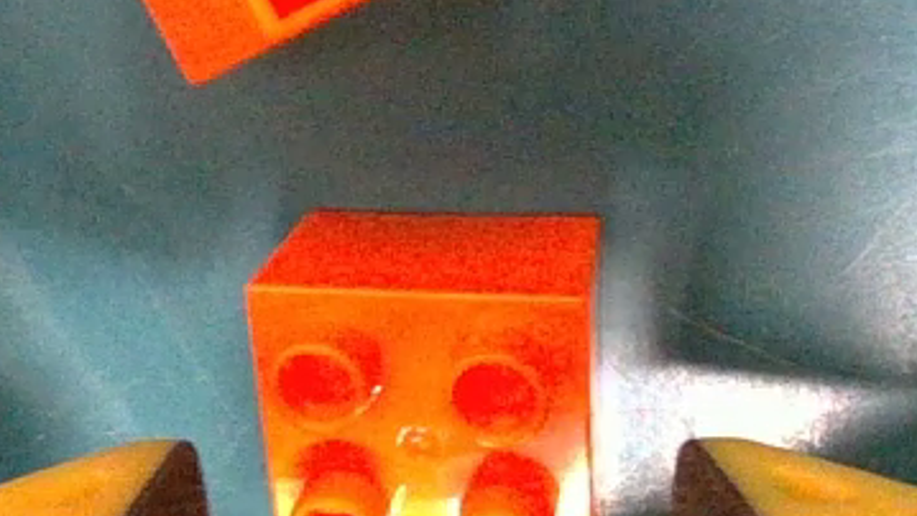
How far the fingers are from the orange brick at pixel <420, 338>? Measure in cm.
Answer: 1.6 cm.
